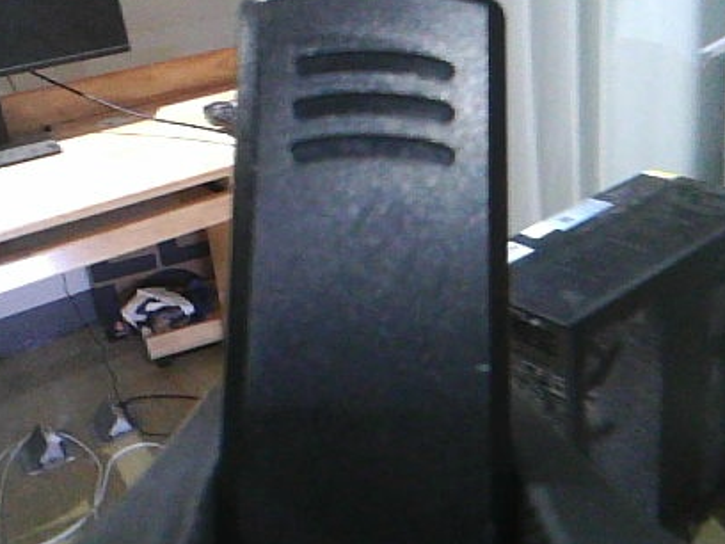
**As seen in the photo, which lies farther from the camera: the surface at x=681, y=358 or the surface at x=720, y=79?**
the surface at x=720, y=79

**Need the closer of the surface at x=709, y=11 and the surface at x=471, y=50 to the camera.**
the surface at x=471, y=50

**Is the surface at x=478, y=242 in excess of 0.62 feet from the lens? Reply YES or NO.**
NO

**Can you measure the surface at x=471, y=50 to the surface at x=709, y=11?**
5.3 feet

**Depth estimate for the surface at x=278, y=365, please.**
0.3 feet

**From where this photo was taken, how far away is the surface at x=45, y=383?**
7.0 feet

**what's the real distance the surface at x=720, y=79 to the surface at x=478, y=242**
5.4 feet

